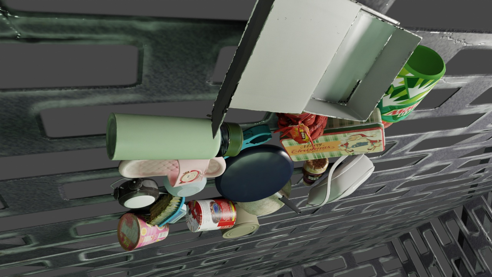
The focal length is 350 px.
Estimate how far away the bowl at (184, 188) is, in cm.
83.1
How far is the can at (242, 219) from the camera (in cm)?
114.5
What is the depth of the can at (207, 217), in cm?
99.5
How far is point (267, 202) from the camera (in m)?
0.990
